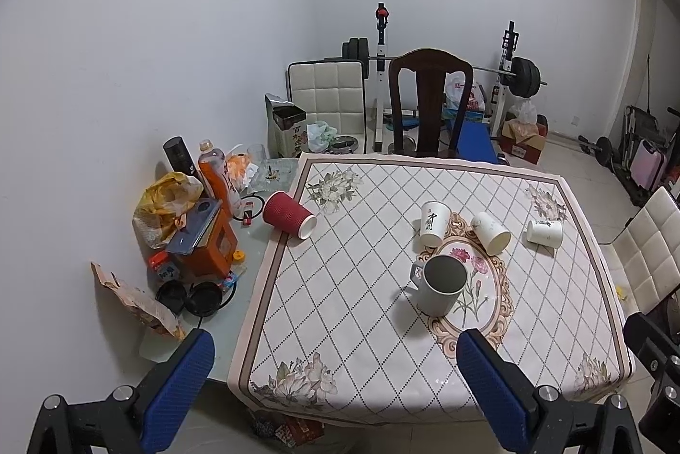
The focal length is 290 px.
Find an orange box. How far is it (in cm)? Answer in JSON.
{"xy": [209, 250], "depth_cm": 56.7}
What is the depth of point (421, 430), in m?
0.952
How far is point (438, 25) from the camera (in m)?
1.751
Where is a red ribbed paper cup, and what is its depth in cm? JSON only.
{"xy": [289, 215], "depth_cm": 65.5}
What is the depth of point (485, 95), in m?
2.068
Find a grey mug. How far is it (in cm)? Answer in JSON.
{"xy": [439, 285], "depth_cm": 50.8}
